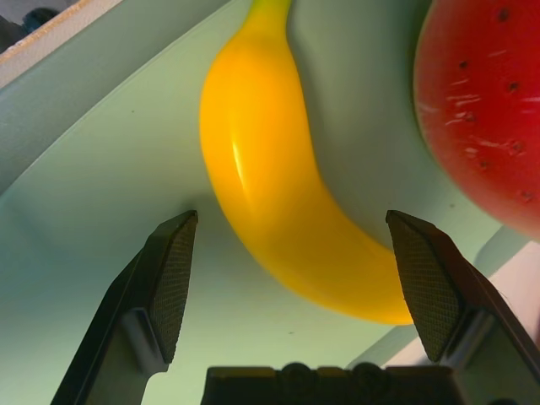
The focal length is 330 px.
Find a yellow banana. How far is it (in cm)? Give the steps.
Location: (280, 208)
Edge pixels: (230, 40), (339, 310)
Size in pixels = √((339 - 230)² + (310 - 40)²) = 291 px
Actual size ≈ 11.3 cm
Depth = focal length × actual size / size in pixels = 330 × 11.3 / 291 = 12.8 cm
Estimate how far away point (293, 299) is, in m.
0.16
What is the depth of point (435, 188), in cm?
16.4
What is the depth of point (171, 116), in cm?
11.7
